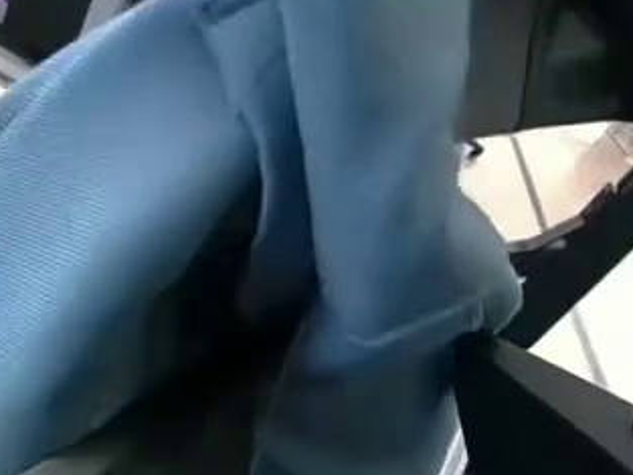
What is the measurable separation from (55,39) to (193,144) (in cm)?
252.5

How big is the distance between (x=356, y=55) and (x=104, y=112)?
0.027 m

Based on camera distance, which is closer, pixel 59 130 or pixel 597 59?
pixel 59 130

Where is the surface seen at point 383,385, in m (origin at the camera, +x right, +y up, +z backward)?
(0.009, -0.021, -0.093)

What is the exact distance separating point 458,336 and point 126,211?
54mm

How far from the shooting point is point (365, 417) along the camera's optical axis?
9.5cm

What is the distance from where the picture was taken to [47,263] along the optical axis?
0.067 m

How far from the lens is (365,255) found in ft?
0.247

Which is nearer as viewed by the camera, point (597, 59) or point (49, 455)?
point (49, 455)

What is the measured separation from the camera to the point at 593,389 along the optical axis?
8.2cm

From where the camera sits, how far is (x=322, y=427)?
0.095 m

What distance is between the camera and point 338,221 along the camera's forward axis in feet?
0.239

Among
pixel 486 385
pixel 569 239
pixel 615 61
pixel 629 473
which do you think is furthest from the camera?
pixel 569 239

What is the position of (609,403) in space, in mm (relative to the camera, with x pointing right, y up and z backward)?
(34, -19, -78)

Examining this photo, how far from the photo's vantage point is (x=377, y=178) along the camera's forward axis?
0.230 ft

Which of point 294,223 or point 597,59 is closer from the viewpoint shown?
point 294,223

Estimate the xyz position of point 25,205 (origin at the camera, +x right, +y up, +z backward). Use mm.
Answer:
(-31, 3, -69)

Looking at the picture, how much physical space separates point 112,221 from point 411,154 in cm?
3.2

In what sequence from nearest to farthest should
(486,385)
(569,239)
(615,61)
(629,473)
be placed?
(629,473), (486,385), (615,61), (569,239)

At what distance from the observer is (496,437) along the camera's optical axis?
89mm

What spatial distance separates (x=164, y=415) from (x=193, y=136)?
3.2cm

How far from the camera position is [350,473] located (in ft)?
0.327
